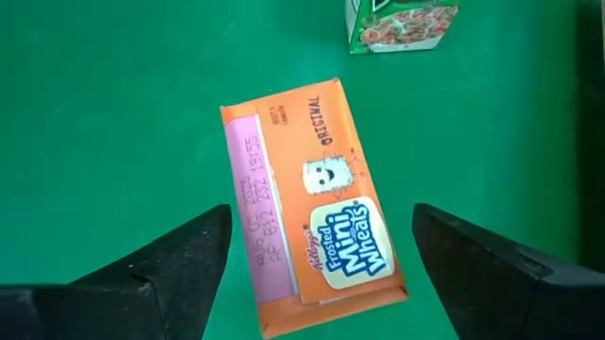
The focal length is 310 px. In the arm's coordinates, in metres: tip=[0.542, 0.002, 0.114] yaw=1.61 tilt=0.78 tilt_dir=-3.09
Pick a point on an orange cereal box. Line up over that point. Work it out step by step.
Orange cereal box: pixel (317, 212)
Going straight down, the gripper lands at: (329, 221)
Gap right in the image: about -0.005 m
Gap up in the image: about -0.003 m
Image right, in the arm's axes = (cos(yaw), sin(yaw)) = (cos(1.61), sin(1.61)) = (-0.039, 0.999)
Image up, in the arm's axes = (-sin(yaw), cos(yaw)) = (-0.999, -0.039)
Move = gap right * image right + gap up * image up = -0.005 * (-0.039, 0.999) + (-0.003) * (-0.999, -0.039) = (0.003, -0.005) m
New position = tip + move = (0.542, 0.002) + (0.003, -0.005) = (0.545, -0.003) m
Distance to move = sqrt(0.003^2 + (-0.005)^2) = 0.006 m
Lined up before the move (within 0.02 m)? 0.006 < 0.02, so yes
